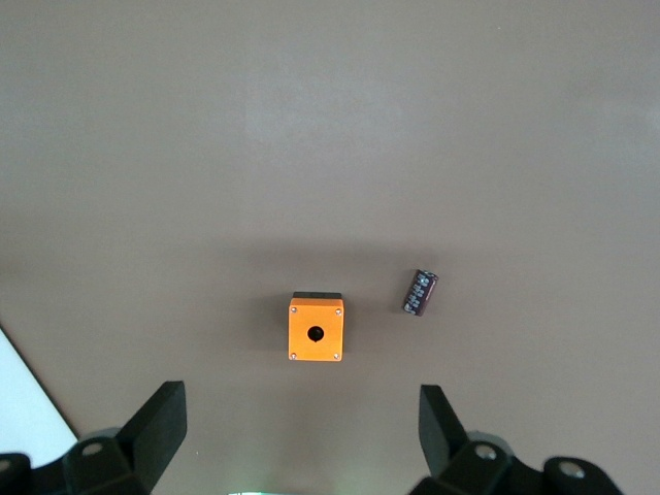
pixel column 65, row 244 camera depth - 562 mm
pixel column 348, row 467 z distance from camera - 642 mm
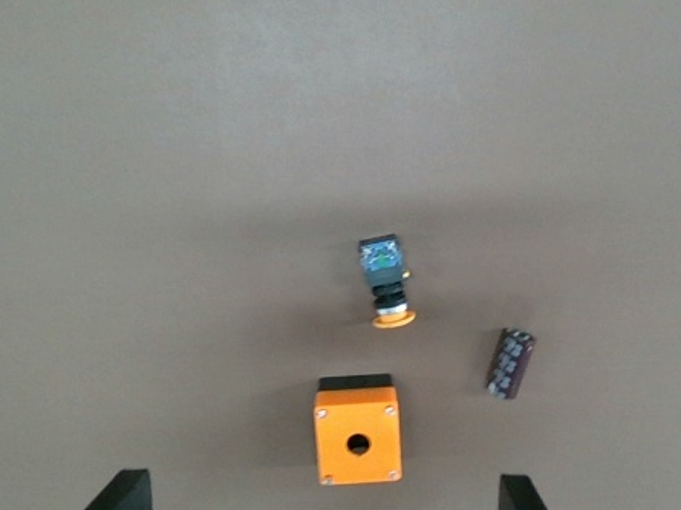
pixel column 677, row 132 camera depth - 513 mm
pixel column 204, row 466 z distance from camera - 592 mm
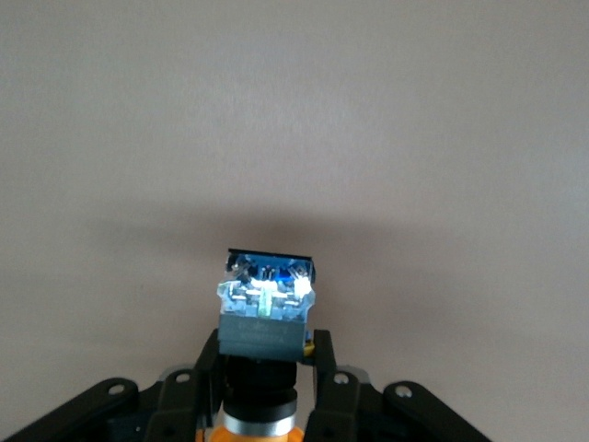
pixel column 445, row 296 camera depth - 240 mm
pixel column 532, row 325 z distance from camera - 246 mm
